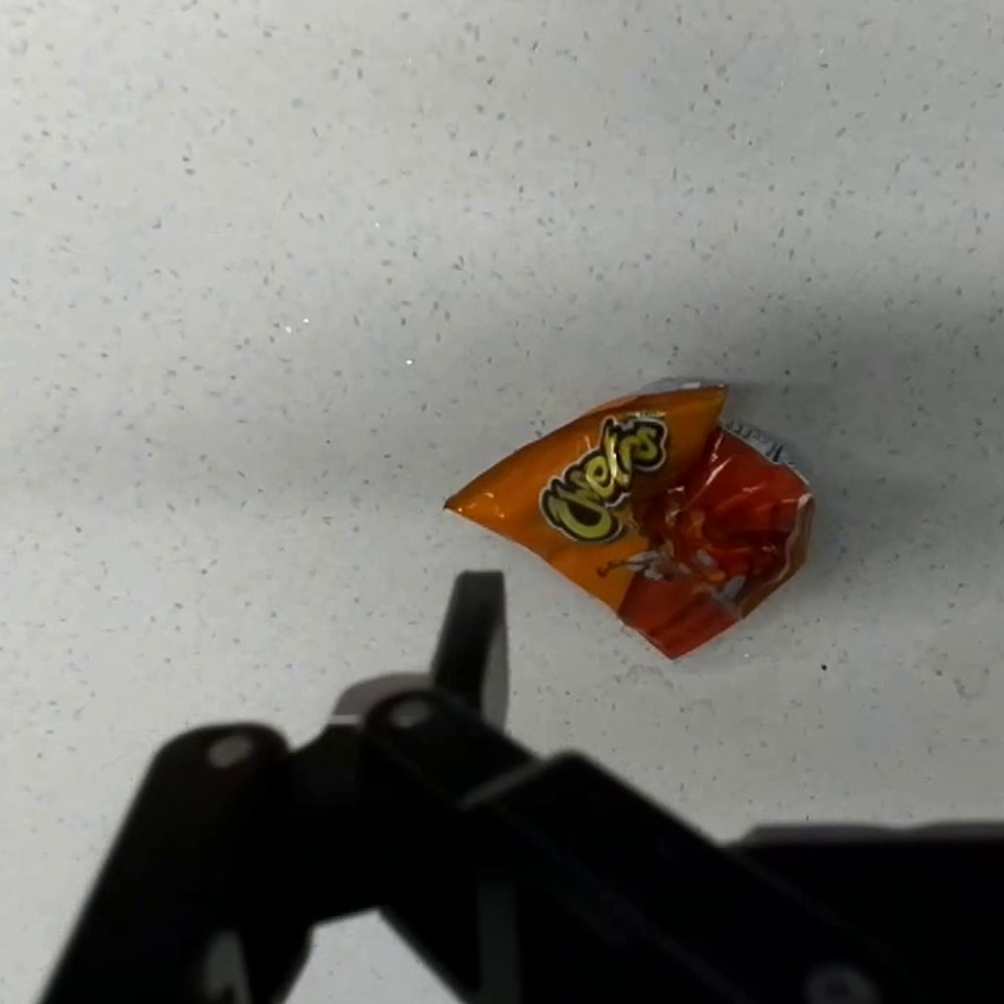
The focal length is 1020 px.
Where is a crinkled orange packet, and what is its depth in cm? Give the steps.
Position in the image: (656, 499)
Endpoints: (571, 580), (745, 427)
Size in pixels = √((745 - 571)² + (580 - 427)²) = 232 px
Real size ≈ 9.2 cm
Distance from the camera = focal length · real size / size in pixels = 1020 · 9.2 / 232 = 40.4 cm
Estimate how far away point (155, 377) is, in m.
0.391
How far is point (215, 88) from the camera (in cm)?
35.3
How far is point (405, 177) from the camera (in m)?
0.367
